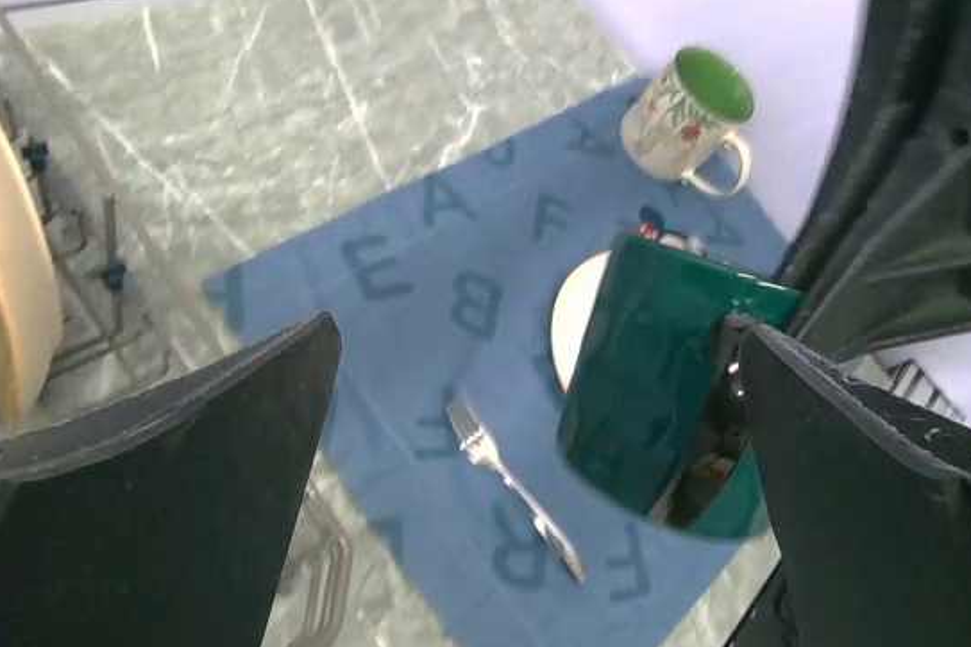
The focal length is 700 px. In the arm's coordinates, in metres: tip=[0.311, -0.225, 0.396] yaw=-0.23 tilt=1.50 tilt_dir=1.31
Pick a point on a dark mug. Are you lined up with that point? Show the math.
Dark mug: at (651, 424)
Going straight down, the gripper lands at: (275, 596)
Offset right in the image ≈ 0.061 m
Offset up in the image ≈ 0.009 m
Image right, in the arm's axes = (cos(yaw), sin(yaw)) = (cos(-0.23), sin(-0.23)) = (0.974, -0.228)
Image up, in the arm's axes = (-sin(yaw), cos(yaw)) = (0.228, 0.974)
Move = offset right × image right + offset up × image up = 0.061 × (0.974, -0.228) + 0.009 × (0.228, 0.974) = (0.061, -0.005) m
Goal = tip + move = (0.311, -0.225) + (0.061, -0.005) = (0.372, -0.230) m
Distance to move = √(0.061² + (-0.005)²) = 0.061 m
Lined up (within 0.02 m)? 0.061 ≥ 0.02, so no
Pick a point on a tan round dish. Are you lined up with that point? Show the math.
Tan round dish: at (27, 311)
Going straight down, the gripper lands at: (275, 596)
Offset right in the image ≈ -0.139 m
Offset up in the image ≈ 0.067 m
Image right, in the arm's axes = (cos(yaw), sin(yaw)) = (cos(-0.23), sin(-0.23)) = (0.974, -0.228)
Image up, in the arm's axes = (-sin(yaw), cos(yaw)) = (0.228, 0.974)
Move = offset right × image right + offset up × image up = -0.139 × (0.974, -0.228) + 0.067 × (0.228, 0.974) = (-0.120, 0.097) m
Goal = tip + move = (0.311, -0.225) + (-0.120, 0.097) = (0.191, -0.128) m
Distance to move = √((-0.120)² + 0.097²) = 0.154 m
Lined up (within 0.02 m)? 0.154 ≥ 0.02, so no
